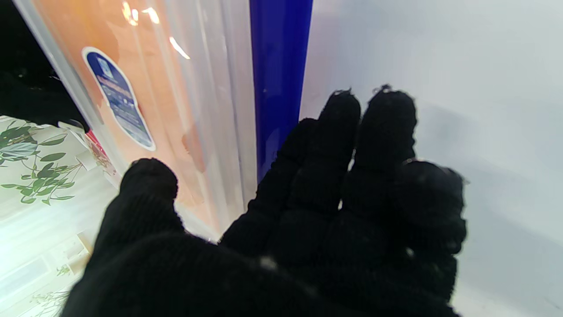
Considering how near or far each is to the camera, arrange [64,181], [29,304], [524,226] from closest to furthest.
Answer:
[524,226], [29,304], [64,181]

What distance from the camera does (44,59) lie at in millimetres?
182

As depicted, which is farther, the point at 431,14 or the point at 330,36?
the point at 330,36

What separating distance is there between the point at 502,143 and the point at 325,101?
0.276 ft

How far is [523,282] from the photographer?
0.425 feet

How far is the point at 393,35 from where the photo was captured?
0.104 metres

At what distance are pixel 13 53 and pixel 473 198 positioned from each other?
30.2 centimetres

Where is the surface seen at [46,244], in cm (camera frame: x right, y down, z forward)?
(-51.9, 19.5, 52.0)

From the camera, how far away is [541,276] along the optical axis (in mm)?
122

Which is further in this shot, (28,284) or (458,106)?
(28,284)

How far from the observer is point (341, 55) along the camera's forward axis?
122 mm

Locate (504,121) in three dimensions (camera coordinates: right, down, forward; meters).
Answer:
(0.092, -0.014, 0.097)

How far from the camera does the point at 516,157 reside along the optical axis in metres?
0.102

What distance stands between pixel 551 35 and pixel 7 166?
995 millimetres

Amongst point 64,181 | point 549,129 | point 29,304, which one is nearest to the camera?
point 549,129

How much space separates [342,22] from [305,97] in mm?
46

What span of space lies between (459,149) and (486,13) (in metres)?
0.057

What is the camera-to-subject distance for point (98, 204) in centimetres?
61.3

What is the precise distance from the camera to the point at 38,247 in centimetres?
51.5

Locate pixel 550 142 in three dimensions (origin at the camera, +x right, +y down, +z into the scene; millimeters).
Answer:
(106, -5, 92)

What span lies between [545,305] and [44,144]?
1.014 metres

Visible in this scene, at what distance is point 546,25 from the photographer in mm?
77

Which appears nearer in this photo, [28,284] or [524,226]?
[524,226]
